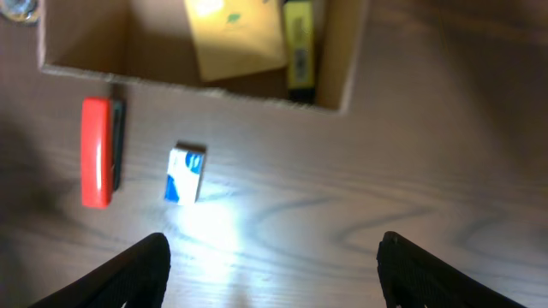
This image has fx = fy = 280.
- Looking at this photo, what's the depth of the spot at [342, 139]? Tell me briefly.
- The range from the camera to the spot at [342, 139] is 28.4cm.
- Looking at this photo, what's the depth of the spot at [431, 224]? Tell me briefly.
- The range from the camera to the spot at [431, 224] is 30.6cm.
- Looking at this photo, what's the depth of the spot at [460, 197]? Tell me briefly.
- The range from the camera to the spot at [460, 197] is 30.2cm.
